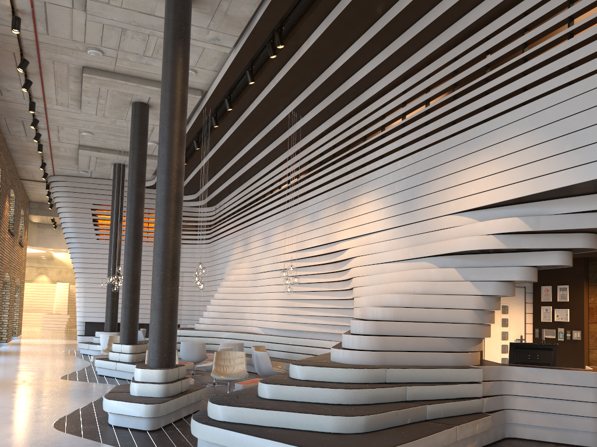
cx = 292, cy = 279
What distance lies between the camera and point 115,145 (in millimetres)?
14800

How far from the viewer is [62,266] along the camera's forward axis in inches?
1471

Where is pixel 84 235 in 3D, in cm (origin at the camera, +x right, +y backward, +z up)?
(-760, -1875, 159)

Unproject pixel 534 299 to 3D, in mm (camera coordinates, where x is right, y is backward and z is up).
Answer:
(4249, -9011, -359)

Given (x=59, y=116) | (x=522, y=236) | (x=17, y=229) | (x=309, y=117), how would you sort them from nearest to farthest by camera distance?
(x=522, y=236), (x=309, y=117), (x=59, y=116), (x=17, y=229)

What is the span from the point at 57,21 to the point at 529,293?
30.1ft

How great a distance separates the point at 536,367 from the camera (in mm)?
6520

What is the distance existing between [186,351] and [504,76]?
27.5ft

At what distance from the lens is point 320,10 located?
7.53 metres

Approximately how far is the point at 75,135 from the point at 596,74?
505 inches

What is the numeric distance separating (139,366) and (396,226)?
4314mm

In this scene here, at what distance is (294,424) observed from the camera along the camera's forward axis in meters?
4.98

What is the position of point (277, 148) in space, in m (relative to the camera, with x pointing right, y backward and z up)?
(-0.35, -12.28, 3.13)

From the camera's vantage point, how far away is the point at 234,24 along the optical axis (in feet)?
26.6

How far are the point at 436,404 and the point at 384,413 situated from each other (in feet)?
3.02

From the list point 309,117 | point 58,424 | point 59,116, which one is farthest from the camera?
point 59,116

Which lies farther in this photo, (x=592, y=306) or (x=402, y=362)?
(x=592, y=306)

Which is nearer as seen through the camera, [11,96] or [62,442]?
[62,442]

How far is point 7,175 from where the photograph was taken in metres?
15.6

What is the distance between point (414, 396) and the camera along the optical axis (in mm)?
5778

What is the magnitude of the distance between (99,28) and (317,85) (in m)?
3.81

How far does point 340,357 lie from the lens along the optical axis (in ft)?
20.7
